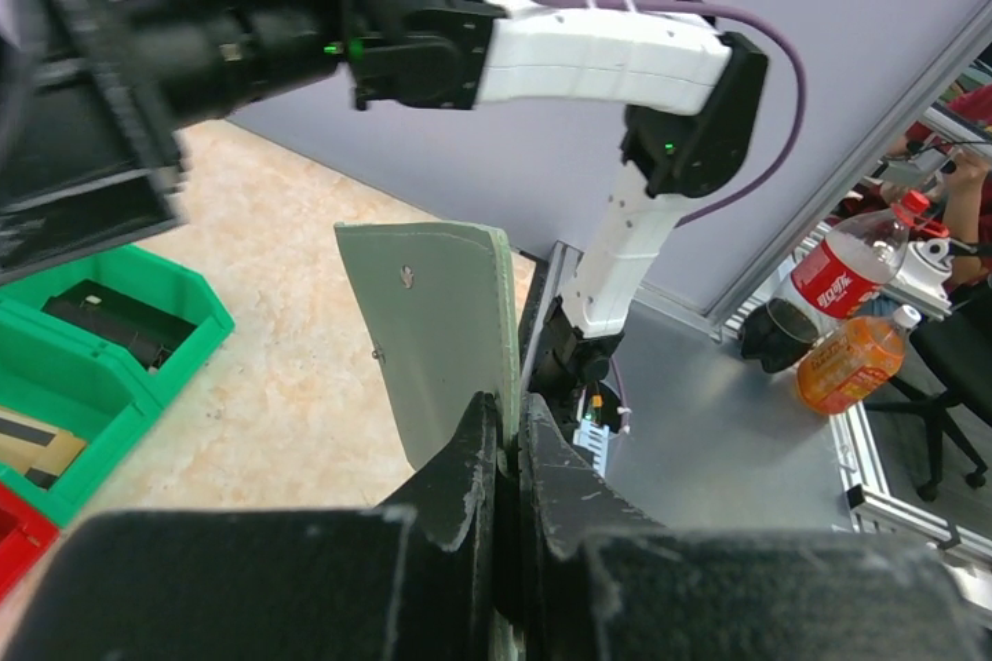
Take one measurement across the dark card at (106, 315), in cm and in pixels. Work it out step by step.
Physical size: about 12.0 cm
Endpoints: (62, 293), (176, 350)
Apparent size = sqrt((176 - 62)^2 + (350 - 293)^2) = 127 px
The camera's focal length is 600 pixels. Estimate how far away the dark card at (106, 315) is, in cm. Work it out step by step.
Depth = focal length * physical size / apparent size = 600 * 12.0 / 127 = 56.7 cm
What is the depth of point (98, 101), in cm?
21.8
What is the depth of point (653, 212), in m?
0.513
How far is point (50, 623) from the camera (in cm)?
3.0
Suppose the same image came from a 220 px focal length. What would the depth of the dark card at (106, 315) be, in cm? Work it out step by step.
Depth = focal length * physical size / apparent size = 220 * 12.0 / 127 = 20.8 cm
